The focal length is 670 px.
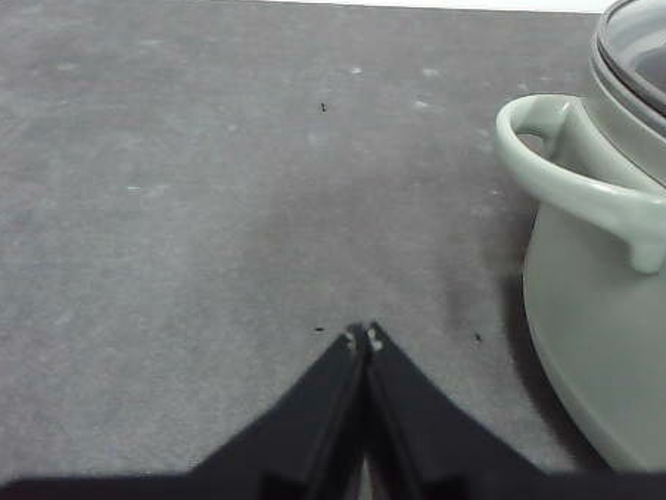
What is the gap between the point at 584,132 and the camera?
0.705ft

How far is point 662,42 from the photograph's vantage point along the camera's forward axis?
0.896 ft

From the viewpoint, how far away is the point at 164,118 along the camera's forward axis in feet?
1.609

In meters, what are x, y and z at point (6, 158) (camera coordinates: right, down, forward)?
(-0.208, -0.059, 0.437)

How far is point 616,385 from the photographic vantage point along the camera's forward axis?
21.5cm

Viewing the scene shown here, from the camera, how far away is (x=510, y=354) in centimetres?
30.4

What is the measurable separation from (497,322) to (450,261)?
1.98 inches

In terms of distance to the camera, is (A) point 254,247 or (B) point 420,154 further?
(B) point 420,154

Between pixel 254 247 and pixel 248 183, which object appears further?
pixel 248 183

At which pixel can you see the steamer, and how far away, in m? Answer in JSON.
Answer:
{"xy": [662, 357], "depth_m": 0.195}

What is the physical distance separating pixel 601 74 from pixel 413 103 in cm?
31.6

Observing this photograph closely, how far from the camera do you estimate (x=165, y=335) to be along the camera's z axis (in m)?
0.310

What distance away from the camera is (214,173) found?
0.428 m

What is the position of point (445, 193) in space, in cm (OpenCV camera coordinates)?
(7.1, -3.5, 41.4)

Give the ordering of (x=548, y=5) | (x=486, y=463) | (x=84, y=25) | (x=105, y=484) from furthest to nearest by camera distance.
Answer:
(x=548, y=5)
(x=84, y=25)
(x=486, y=463)
(x=105, y=484)

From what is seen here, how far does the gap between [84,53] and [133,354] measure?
38.8cm

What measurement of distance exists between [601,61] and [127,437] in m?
0.221

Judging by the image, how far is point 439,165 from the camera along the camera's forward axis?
1.459 ft
